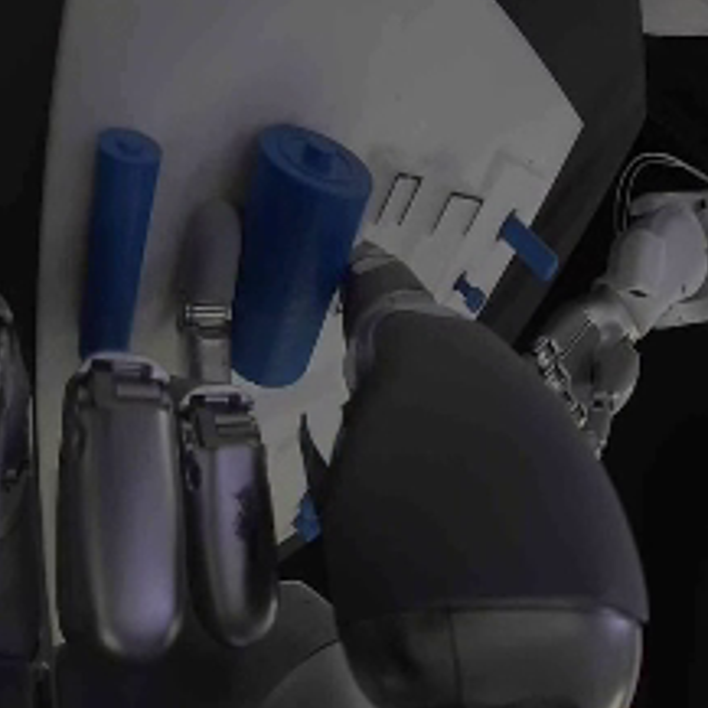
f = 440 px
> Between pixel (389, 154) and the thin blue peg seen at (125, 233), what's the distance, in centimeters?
10
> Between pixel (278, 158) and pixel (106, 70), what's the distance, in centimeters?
4
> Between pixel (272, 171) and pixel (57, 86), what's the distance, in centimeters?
5
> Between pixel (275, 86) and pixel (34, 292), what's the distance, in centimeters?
7
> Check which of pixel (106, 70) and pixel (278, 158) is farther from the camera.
pixel (278, 158)
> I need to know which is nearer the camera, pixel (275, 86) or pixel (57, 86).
pixel (57, 86)
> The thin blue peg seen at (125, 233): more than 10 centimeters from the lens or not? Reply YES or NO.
NO
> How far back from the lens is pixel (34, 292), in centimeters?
9
